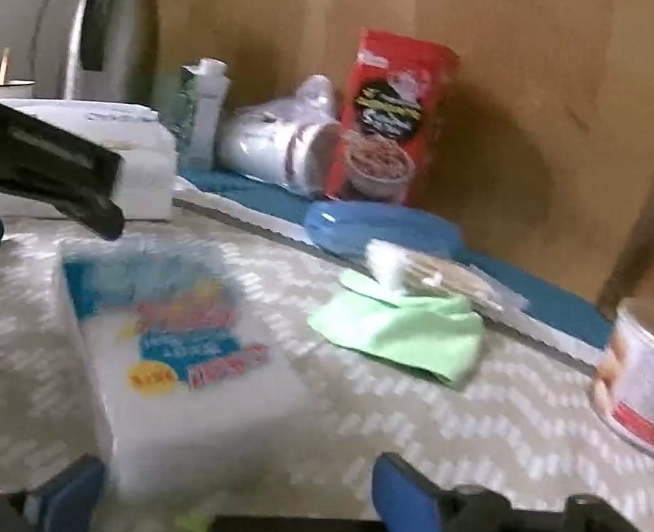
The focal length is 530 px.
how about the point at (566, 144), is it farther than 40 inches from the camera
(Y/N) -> N
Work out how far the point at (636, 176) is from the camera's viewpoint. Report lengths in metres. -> Looks like 0.470 metres.
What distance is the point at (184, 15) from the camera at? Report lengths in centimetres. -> Estimated at 65.1 centimetres.
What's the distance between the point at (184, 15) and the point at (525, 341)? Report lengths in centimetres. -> About 60.2 centimetres.
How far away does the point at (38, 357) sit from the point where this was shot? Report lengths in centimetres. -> Somewhere near 17.6 centimetres.
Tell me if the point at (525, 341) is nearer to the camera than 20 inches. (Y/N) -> Y
